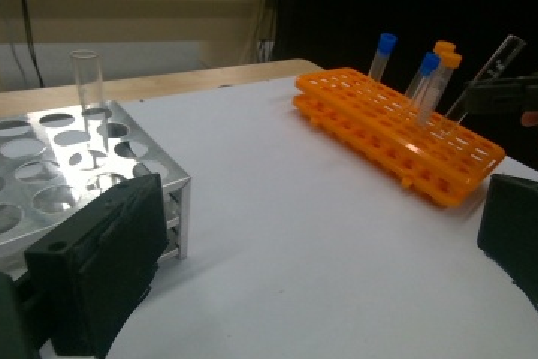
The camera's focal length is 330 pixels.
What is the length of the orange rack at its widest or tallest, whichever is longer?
23.6 cm

